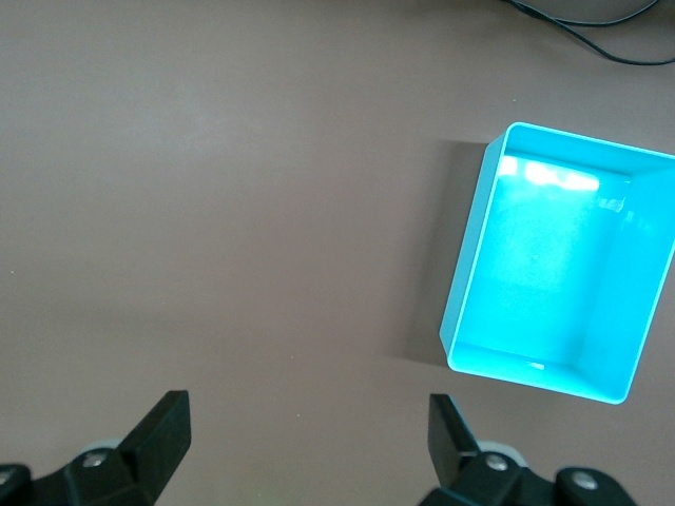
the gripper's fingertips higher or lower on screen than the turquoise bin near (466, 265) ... Lower
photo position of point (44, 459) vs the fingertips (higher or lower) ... Lower
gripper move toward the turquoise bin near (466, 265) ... Right 182 mm, up 2 mm and forward 376 mm
